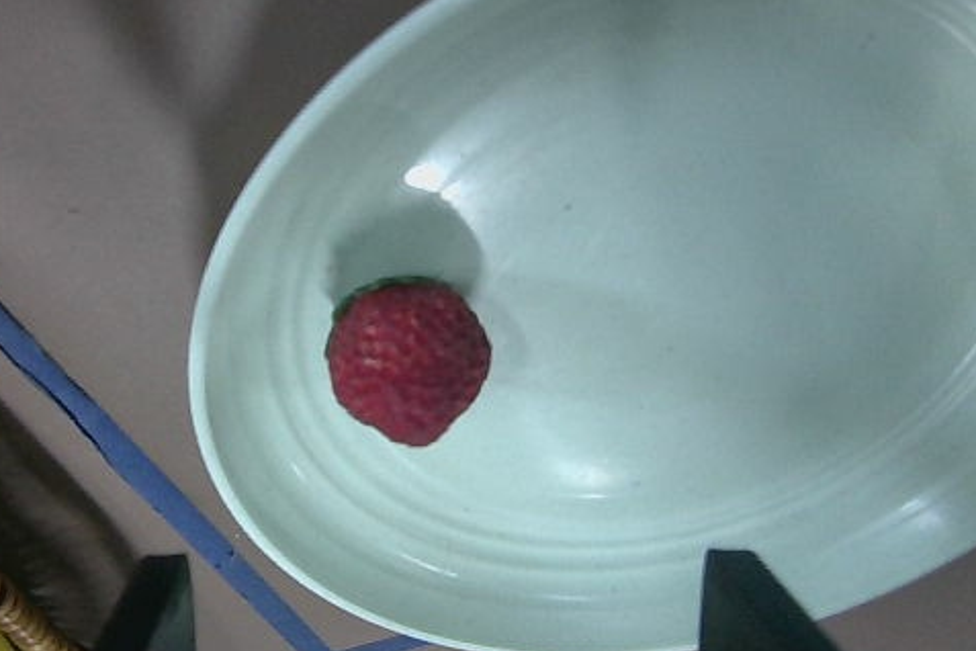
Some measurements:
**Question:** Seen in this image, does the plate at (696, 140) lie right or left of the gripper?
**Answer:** right

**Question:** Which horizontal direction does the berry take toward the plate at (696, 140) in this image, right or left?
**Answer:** right

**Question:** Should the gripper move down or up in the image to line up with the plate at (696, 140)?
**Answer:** up

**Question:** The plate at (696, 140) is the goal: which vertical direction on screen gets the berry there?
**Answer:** up

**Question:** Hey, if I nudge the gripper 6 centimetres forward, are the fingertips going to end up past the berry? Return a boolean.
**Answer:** True

